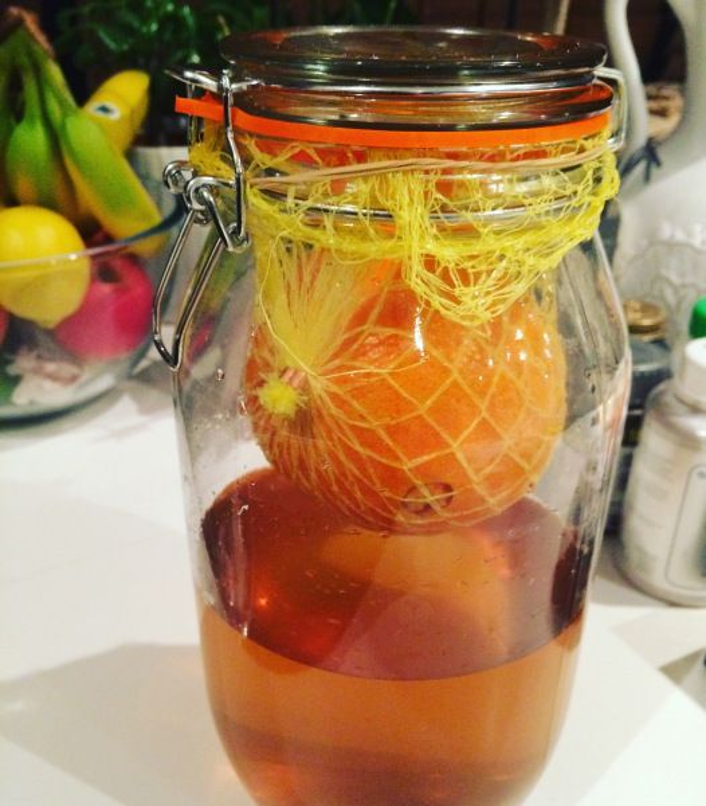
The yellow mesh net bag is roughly 3.9 inches across.
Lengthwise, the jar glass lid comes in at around 3.7 inches.
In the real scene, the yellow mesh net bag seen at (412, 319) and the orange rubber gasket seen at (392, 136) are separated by 2.1 inches, point to point.
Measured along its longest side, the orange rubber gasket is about 4.0 inches.
